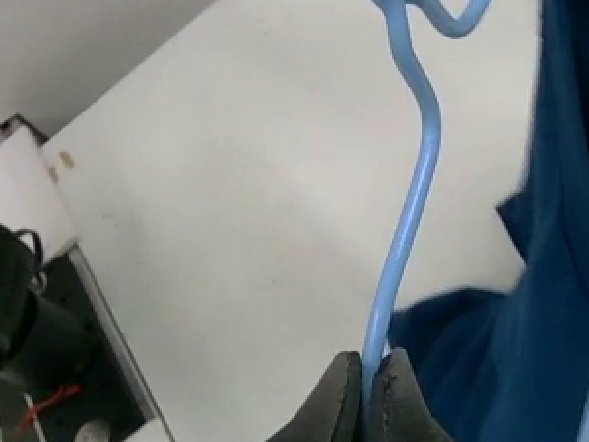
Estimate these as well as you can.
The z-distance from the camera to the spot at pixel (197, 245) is 617 mm.
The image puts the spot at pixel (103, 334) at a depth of 614 mm.
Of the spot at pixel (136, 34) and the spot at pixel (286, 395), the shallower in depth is the spot at pixel (286, 395).
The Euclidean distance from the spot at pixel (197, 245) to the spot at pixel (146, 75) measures 231 mm.
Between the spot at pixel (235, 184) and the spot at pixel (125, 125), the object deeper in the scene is the spot at pixel (125, 125).
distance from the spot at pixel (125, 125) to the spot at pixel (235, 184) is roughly 167 mm
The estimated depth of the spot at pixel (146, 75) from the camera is 775 mm.
